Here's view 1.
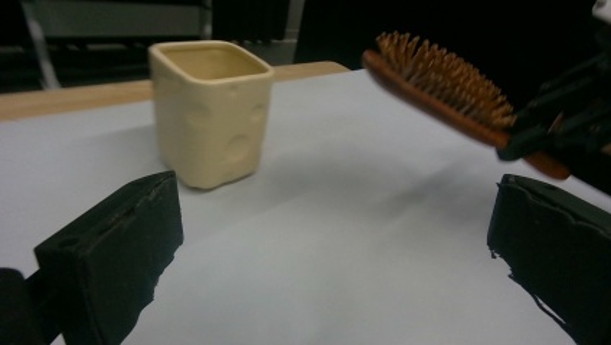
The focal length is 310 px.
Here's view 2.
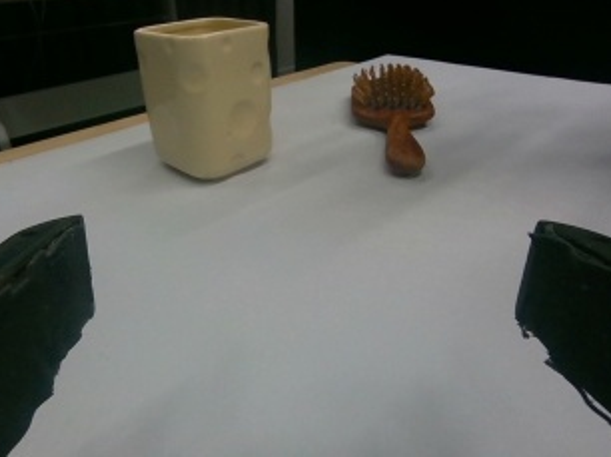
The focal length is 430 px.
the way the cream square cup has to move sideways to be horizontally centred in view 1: right.
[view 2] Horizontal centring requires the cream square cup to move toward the right.
